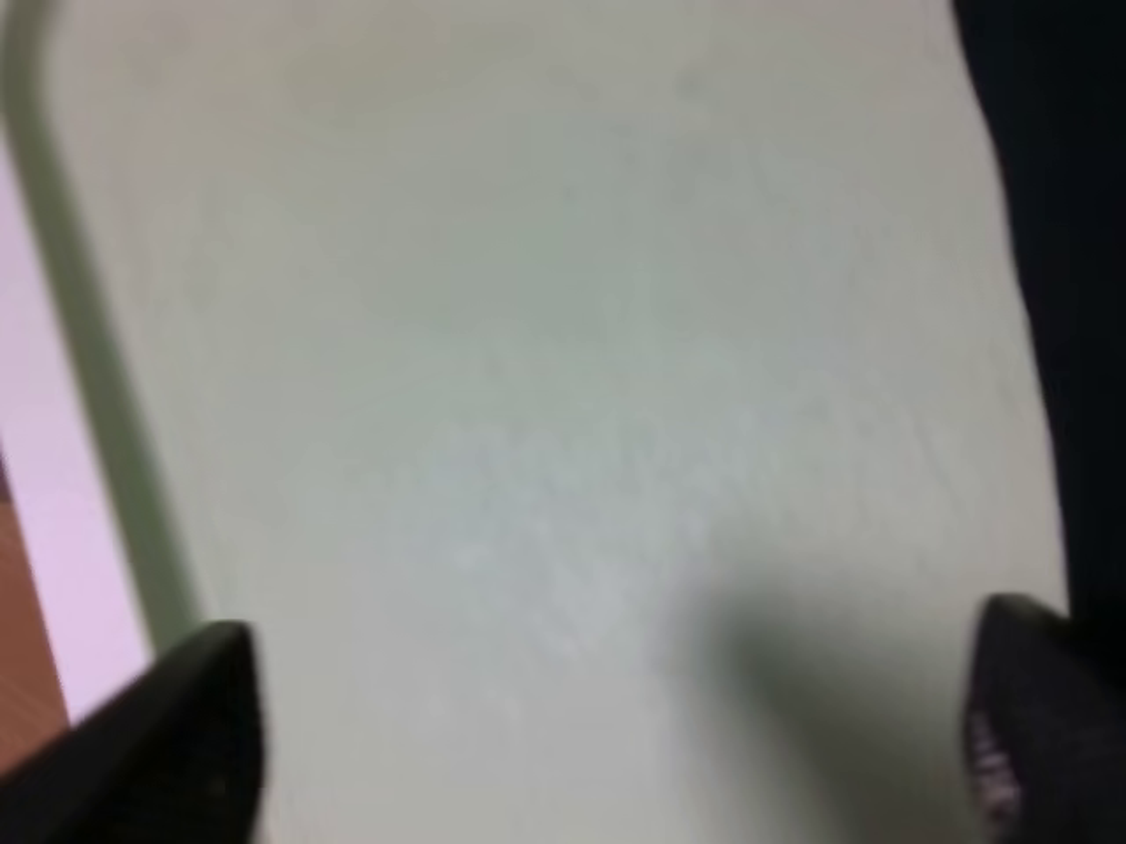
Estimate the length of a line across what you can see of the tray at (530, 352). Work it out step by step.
Physical span ≈ 18.9 cm
Edge pixels: (148, 422), (1042, 422)
Apparent span = 1042 - 148 = 894 px
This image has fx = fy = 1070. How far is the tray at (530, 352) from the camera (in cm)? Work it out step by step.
Distance from the camera = focal length · physical span / apparent span = 1070 · 18.9 / 894 = 22.6 cm
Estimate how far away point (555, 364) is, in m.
0.213
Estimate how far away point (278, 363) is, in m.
0.238
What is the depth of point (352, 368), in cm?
23.1
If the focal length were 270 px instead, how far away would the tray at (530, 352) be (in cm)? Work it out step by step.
Distance from the camera = focal length · physical span / apparent span = 270 · 18.9 / 894 = 5.7 cm
